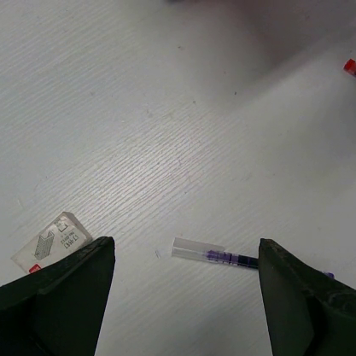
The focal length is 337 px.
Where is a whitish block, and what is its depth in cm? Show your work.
Location: (52, 243)
Edge pixels: (25, 271), (80, 224)
Apparent size = √((80 - 25)² + (271 - 224)²) = 72 px
Real size ≈ 5.4 cm
Depth = focal length × real size / apparent size = 337 × 5.4 / 72 = 25.3 cm
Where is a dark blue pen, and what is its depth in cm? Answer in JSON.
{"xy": [216, 254], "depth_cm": 28.5}
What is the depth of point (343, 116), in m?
0.313
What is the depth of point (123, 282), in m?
0.279
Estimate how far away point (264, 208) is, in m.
0.296
